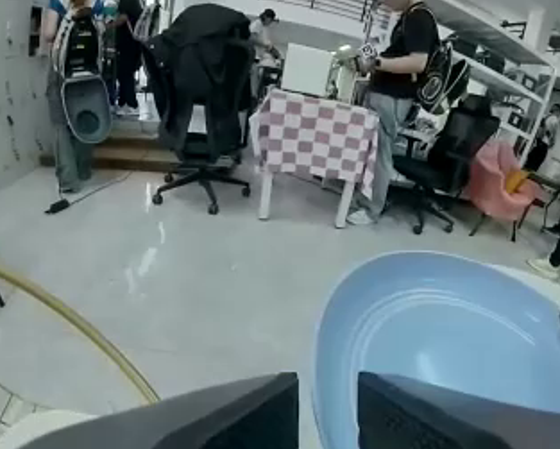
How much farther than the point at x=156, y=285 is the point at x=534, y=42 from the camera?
0.86 m.
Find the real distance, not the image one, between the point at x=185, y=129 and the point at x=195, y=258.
0.71 m.
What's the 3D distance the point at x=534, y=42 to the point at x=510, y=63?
0.48 m.
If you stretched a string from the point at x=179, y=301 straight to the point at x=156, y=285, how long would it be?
0.14 m.
